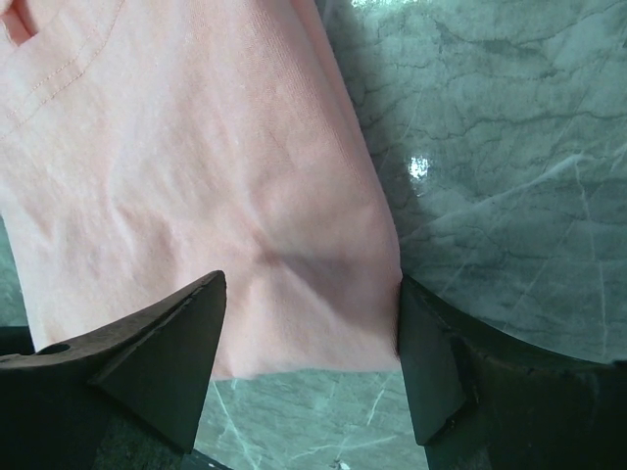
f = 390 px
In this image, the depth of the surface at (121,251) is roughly 0.187 m.
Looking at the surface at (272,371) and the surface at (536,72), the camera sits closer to the surface at (536,72).
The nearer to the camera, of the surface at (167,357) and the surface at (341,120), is the surface at (167,357).
